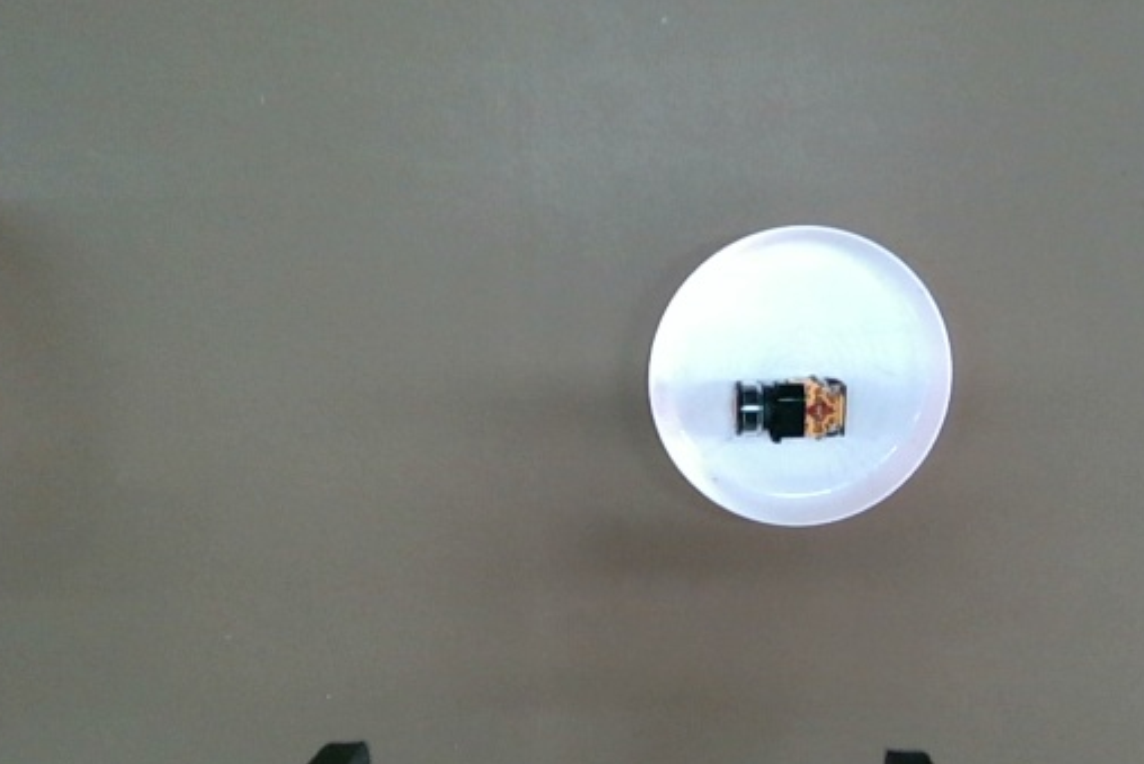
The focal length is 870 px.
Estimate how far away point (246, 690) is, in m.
0.604
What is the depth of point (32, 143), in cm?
51.5
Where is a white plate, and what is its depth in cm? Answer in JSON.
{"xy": [793, 303], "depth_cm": 53.9}
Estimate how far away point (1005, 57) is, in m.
0.505
